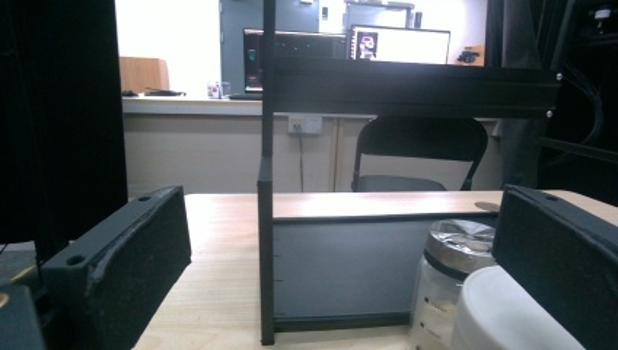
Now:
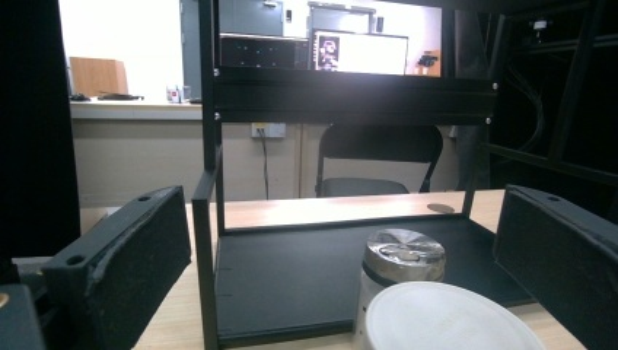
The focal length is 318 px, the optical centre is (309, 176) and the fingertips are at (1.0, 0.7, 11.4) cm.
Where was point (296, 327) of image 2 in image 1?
[350, 315]
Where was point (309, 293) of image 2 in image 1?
[359, 284]
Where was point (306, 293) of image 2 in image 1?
[357, 284]
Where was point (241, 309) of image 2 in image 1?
[293, 295]
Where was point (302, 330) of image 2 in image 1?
[356, 319]
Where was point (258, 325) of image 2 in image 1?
[312, 311]
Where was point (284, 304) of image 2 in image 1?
[336, 292]
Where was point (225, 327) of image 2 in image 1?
[280, 311]
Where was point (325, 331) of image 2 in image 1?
[379, 322]
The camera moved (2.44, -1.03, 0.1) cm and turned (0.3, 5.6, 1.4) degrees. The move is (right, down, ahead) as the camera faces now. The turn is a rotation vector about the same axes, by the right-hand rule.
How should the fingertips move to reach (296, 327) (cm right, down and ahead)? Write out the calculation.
Same point in image 1: (350, 315)
Lens distortion: small
Corrected for the turn = (350, 315) rotated by (-0.3, -5.6, -1.4) degrees = (322, 315)
Shift in x = 322 - 296 = 26 px
Pixels from centre = 322 - 309 = 13 px
Depth = (focal length * move right - pixels from centre * move ahead) / shift = (318 * 2.44 - 13 * 0.1) / 26 = (775.92 - 1.3) / 26 = 774.62 / 26 = 29.8 cm
Right of the camera = (x - centre x) * depth / focal length = (296 - 309) * 29.8 / 318 = -1.2 cm
Down from the camera = (y - centre y) * depth / focal length = (327 - 176) * 29.8 / 318 = 14.2 cm
From the fingertips = (right, down, depth) - fingertips = (-1.2, 14.2, 29.8) - (1.0, 0.7, 11.4) = (-2.2, 13.5, 18.4) cm
Between the fingers? no
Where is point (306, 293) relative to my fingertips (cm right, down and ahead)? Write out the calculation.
Same point in image 1: (357, 284)
Lens distortion: small
Corrected for the turn = (357, 284) rotated by (-0.3, -5.6, -1.4) degrees = (328, 284)
Shift in x = 328 - 306 = 22 px
Pixels from centre = 328 - 309 = 19 px
Depth = (focal length * move right - pixels from centre * move ahead) / shift = (318 * 2.44 - 19 * 0.1) / 22 = (775.92 - 1.9) / 22 = 774.02 / 22 = 35.2 cm
Right of the camera: about -0.3 cm
Down from the camera: about 13.1 cm
From the fingertips = (right, down, depth) - fingertips = (-0.3, 13.1, 35.2) - (1.0, 0.7, 11.4) = (-1.3, 12.4, 23.8) cm
Between the fingers? no
